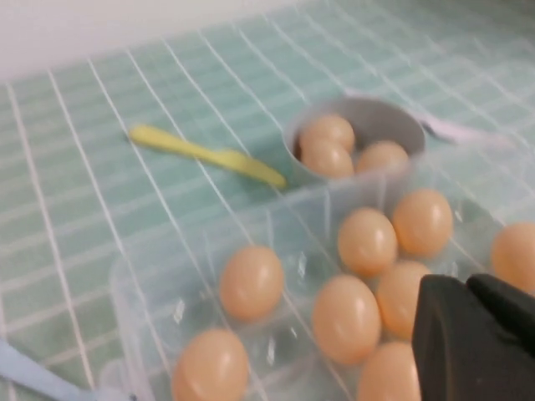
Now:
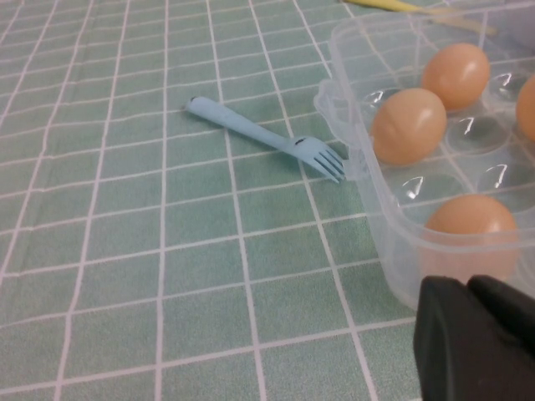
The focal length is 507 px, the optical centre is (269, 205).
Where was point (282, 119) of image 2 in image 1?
[78, 351]
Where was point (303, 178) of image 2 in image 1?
out of view
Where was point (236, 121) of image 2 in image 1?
[21, 370]
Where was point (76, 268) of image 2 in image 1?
out of view
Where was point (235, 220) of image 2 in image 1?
out of view
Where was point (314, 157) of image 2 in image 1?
out of view
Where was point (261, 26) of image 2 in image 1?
[42, 187]
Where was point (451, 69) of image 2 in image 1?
[247, 283]
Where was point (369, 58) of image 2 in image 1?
[164, 266]
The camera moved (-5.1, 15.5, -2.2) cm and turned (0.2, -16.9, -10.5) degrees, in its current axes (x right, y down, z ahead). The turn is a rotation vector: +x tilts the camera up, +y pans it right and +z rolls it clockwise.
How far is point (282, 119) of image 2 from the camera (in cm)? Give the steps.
Same point in image 1: (78, 351)
Lens distortion: small
With the camera's turn undone = (78, 351) rotated by (-0.2, 16.9, 10.5) degrees = (214, 321)
Parallax in y = 321 − 119 = 202 px
Pixels from centre = 321 − 205 = 116 px
Depth = (focal length × move down − pixels from centre × move ahead) ÷ parallax = (507 × 15.5 − 116 × (-2.2)) ÷ 202 = (7858.5 − (-255.2)) ÷ 202 = 8113.7 ÷ 202 = 40.2 cm
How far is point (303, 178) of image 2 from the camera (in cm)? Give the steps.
Same point in image 1: out of view, so can't triangulate
Estimated depth ≈ 34.6 cm
